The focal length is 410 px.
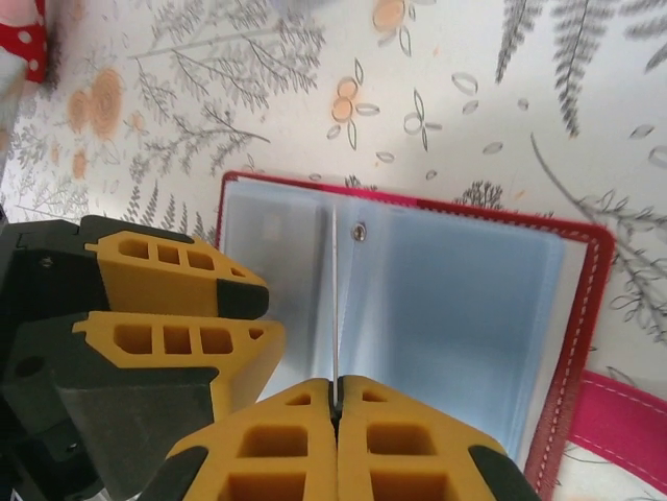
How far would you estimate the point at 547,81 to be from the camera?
0.118 metres

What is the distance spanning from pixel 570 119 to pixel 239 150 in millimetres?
140

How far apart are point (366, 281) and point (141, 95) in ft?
0.628

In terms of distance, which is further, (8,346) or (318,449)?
(8,346)

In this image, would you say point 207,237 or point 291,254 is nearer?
point 291,254

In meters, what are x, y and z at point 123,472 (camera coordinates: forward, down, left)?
(0.116, 0.063, 0.060)

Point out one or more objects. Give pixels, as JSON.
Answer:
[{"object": "thin credit card", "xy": [335, 303]}]

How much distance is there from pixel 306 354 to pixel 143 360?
0.073 meters

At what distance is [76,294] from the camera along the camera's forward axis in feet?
0.445

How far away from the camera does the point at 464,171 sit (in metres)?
0.134

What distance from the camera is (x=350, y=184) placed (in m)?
0.160

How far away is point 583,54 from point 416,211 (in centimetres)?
6.3

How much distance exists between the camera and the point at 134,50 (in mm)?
248

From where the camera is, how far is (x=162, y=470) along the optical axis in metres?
0.058

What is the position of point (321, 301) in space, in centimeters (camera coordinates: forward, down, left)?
(16.0, 2.0, 0.5)

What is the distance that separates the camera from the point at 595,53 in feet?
0.364

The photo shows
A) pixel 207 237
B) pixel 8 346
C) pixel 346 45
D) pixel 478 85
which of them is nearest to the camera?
pixel 8 346

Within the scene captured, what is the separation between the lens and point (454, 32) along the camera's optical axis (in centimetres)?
13.3
